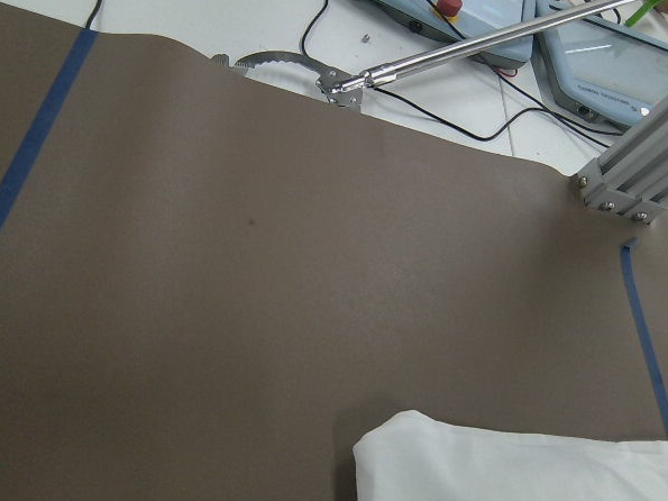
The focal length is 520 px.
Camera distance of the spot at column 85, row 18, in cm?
Around 48.7 cm.
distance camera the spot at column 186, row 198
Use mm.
I'd say 291 mm.
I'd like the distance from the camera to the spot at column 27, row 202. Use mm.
259 mm.
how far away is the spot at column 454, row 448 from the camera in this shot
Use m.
Maybe 0.263 m.
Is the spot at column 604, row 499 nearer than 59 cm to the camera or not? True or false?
true
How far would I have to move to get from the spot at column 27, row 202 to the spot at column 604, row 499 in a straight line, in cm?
It's about 33.8 cm.
